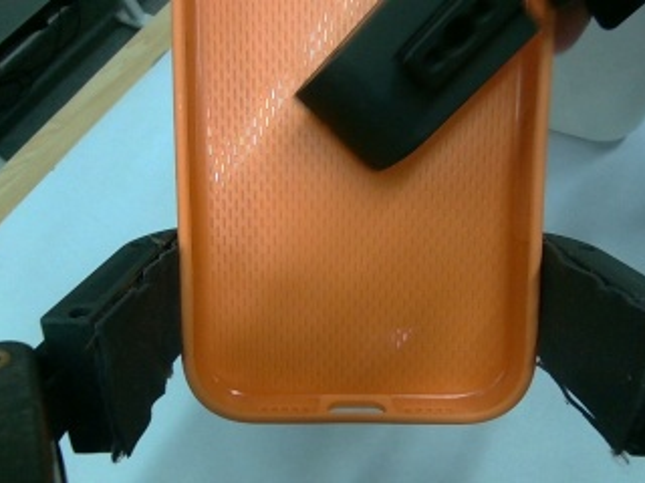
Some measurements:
In terms of distance to the camera, between point (390, 93) and point (168, 202) the larger belongs to point (168, 202).
As for point (130, 306) and point (295, 349), the farther away is point (295, 349).
The camera is separated from the case at (351, 262) by 91 mm.
In this image, the depth of point (329, 246) is roughly 91 mm.
